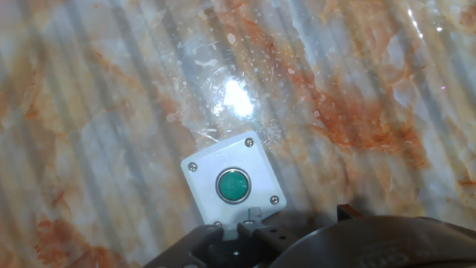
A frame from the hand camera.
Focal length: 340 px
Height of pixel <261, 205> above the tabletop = 7.6cm.
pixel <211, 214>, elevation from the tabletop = 7.7cm.
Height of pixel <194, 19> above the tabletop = 0.0cm.
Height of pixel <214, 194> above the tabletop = 7.9cm.
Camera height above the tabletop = 35.5cm.
